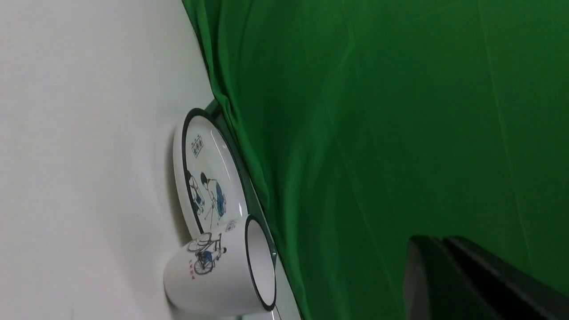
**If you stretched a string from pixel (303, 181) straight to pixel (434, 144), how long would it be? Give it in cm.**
22.6 centimetres

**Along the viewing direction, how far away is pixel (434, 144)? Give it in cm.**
66.8 centimetres

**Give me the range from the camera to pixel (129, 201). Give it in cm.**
32.2 centimetres

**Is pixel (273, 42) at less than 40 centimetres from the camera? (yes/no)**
no

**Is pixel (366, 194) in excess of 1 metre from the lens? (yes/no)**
no

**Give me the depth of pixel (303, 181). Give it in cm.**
68.7 centimetres

